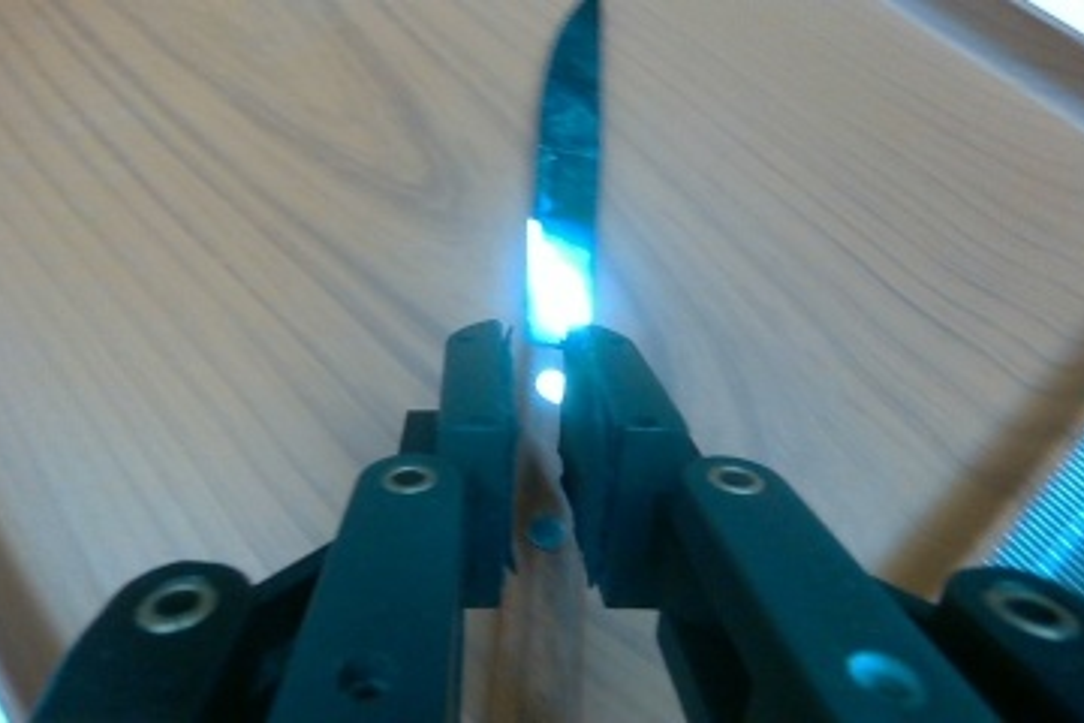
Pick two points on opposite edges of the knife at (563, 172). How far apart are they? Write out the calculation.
True size ≈ 1.4 cm
Opposite edges: (537, 171), (597, 174)
Apparent size = √((597 - 537)² + (174 - 171)²) = 60 px
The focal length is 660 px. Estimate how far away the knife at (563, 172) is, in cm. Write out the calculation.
Depth = focal length × true size / apparent size = 660 × 1.4 / 60 = 15.4 cm
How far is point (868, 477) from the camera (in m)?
0.128
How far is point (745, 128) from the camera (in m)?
0.162
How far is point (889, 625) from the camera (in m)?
0.052
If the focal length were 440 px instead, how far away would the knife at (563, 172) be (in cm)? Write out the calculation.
Depth = focal length × true size / apparent size = 440 × 1.4 / 60 = 10.3 cm
